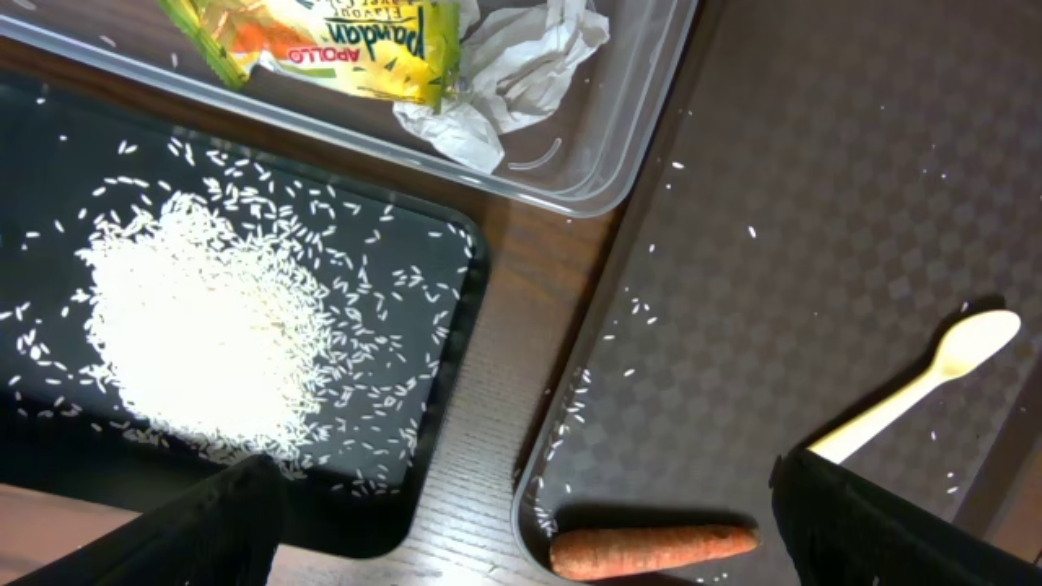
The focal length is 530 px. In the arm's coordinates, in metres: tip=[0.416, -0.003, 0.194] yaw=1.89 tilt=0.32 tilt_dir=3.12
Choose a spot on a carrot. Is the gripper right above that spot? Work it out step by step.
Carrot: at (595, 554)
Where the gripper would land: (483, 298)
Offset right in the picture ≈ 0.065 m
Offset up in the picture ≈ -0.154 m
Picture right, in the arm's axes = (cos(yaw), sin(yaw)) = (cos(1.89), sin(1.89)) = (-0.314, 0.949)
Picture up, in the arm's axes = (-sin(yaw), cos(yaw)) = (-0.949, -0.314)
Move = offset right × picture right + offset up × picture up = 0.065 × (-0.314, 0.949) + (-0.154) × (-0.949, -0.314) = (0.126, 0.110) m
New position = tip + move = (0.416, -0.003) + (0.126, 0.110) = (0.542, 0.107) m
Length of the move = √(0.126² + 0.110²) = 0.167 m
Lined up (within 0.02 m)? 0.167 ≥ 0.02, so no
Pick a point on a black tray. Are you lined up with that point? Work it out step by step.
Black tray: at (62, 131)
Where the gripper would land: (483, 298)
Offset right in the picture ≈ -0.207 m
Offset up in the picture ≈ 0.085 m
Picture right, in the arm's axes = (cos(yaw), sin(yaw)) = (cos(1.89), sin(1.89)) = (-0.314, 0.949)
Picture up, in the arm's axes = (-sin(yaw), cos(yaw)) = (-0.949, -0.314)
Move = offset right × picture right + offset up × picture up = -0.207 × (-0.314, 0.949) + 0.085 × (-0.949, -0.314) = (-0.016, -0.223) m
New position = tip + move = (0.416, -0.003) + (-0.016, -0.223) = (0.400, -0.226) m
Length of the move = √((-0.016)² + (-0.223)²) = 0.224 m
Lined up (within 0.02 m)? 0.224 ≥ 0.02, so no
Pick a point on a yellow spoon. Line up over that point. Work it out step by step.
Yellow spoon: at (979, 336)
Where the gripper would land: (483, 298)
Offset right in the picture ≈ 0.301 m
Offset up in the picture ≈ -0.025 m
Picture right, in the arm's axes = (cos(yaw), sin(yaw)) = (cos(1.89), sin(1.89)) = (-0.314, 0.949)
Picture up, in the arm's axes = (-sin(yaw), cos(yaw)) = (-0.949, -0.314)
Move = offset right × picture right + offset up × picture up = 0.301 × (-0.314, 0.949) + (-0.025) × (-0.949, -0.314) = (-0.071, 0.293) m
New position = tip + move = (0.416, -0.003) + (-0.071, 0.293) = (0.345, 0.290) m
Length of the move = √((-0.071)² + 0.293²) = 0.301 m
Already lined up (within 0.02 m)? 0.301 ≥ 0.02, so no
